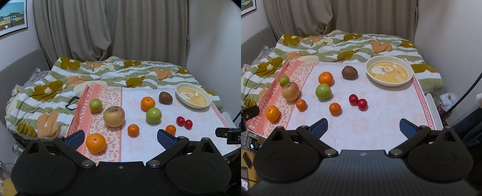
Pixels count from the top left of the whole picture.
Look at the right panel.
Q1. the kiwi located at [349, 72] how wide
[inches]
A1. Roughly 2.5 inches.

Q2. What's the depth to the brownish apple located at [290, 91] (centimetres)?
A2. Roughly 33.5 centimetres.

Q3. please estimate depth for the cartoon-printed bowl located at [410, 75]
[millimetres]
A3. Roughly 435 millimetres.

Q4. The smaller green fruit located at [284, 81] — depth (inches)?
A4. Roughly 15.6 inches.

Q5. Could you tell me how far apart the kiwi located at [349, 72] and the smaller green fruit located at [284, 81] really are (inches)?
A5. Roughly 11.4 inches.

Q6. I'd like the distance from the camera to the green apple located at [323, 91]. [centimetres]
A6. Roughly 35.0 centimetres.

